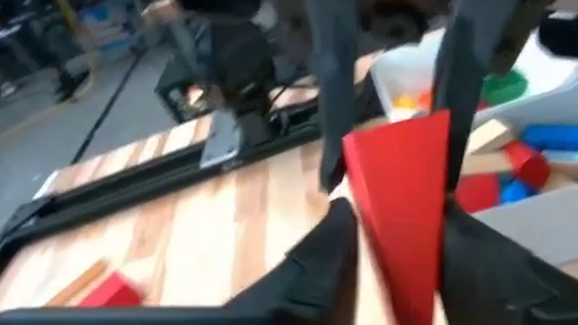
Which is it in the photo: is the red block seen at (x=394, y=152) to the left or to the right of the blue block seen at (x=548, y=138)? left
To be at the blue block seen at (x=548, y=138), must the red block seen at (x=394, y=152) go farther from the camera or closer to it? farther
Down or up — which way should the gripper shift in the frame to approach the red block seen at (x=394, y=152)? up
